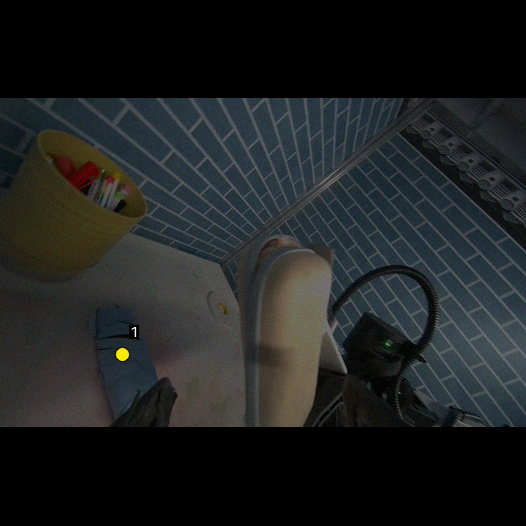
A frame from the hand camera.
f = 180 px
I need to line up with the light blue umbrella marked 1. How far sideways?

19.0 centimetres left

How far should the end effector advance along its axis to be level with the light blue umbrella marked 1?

12.3 centimetres

